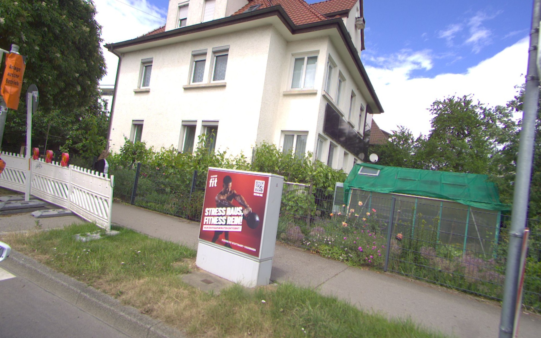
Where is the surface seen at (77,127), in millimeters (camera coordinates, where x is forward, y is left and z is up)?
(15713, 10998, 2661)

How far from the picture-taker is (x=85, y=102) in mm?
9412

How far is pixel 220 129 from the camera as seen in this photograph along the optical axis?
1145cm

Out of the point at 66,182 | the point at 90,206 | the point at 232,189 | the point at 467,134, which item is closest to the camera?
the point at 232,189

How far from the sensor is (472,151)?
1673cm

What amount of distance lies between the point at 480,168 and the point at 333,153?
33.2 ft

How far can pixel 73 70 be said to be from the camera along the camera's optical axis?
7.93m

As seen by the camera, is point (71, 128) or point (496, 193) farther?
point (71, 128)

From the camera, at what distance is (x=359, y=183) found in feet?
29.3

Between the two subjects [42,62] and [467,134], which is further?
[467,134]

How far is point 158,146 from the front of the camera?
523 inches

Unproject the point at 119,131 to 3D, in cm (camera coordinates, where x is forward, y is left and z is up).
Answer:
(1497, 818, 235)

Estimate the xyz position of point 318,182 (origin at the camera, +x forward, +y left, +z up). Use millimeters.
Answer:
(10458, -1747, -223)

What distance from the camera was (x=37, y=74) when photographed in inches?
281

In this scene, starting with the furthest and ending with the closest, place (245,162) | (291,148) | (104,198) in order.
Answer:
(291,148) > (245,162) > (104,198)

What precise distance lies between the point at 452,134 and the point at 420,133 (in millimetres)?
3018

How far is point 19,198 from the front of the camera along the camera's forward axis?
7014mm

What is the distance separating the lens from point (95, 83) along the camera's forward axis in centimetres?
955

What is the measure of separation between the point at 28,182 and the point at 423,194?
10605 mm

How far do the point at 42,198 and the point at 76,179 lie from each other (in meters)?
1.82

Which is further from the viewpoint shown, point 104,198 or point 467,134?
point 467,134

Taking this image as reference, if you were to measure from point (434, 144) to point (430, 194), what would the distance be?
42.5ft

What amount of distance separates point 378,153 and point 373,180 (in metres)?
14.1
